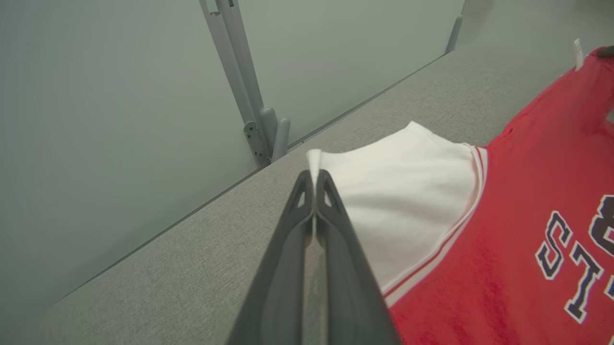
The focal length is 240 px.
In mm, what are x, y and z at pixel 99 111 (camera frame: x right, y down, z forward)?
(-338, -86, 366)

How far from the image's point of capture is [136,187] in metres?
0.47

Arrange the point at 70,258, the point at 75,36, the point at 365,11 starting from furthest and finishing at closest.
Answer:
the point at 365,11
the point at 70,258
the point at 75,36

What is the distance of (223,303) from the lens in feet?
0.64

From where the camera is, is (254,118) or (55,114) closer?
(55,114)

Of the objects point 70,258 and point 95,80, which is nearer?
point 95,80

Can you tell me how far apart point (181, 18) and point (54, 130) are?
26.4 cm

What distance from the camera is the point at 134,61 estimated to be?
14.14 inches

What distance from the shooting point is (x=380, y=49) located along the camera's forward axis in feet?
2.24

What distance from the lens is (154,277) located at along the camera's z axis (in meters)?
0.22

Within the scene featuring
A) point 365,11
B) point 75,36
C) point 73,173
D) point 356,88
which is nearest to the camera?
point 75,36

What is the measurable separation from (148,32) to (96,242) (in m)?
0.45

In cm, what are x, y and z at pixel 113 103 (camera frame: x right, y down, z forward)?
(-31.8, -10.2, 37.2)

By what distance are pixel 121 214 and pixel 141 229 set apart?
65 mm

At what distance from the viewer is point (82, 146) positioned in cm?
37.7

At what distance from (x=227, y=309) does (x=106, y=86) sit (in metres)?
0.39

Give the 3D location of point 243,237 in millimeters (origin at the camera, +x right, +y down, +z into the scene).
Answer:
(-66, 75, 240)

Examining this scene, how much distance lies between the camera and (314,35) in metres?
0.54

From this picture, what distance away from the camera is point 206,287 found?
8.20 inches

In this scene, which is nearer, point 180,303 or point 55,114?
point 180,303

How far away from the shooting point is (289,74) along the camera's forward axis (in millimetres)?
559

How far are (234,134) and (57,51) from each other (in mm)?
315

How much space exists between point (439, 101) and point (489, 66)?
0.20m
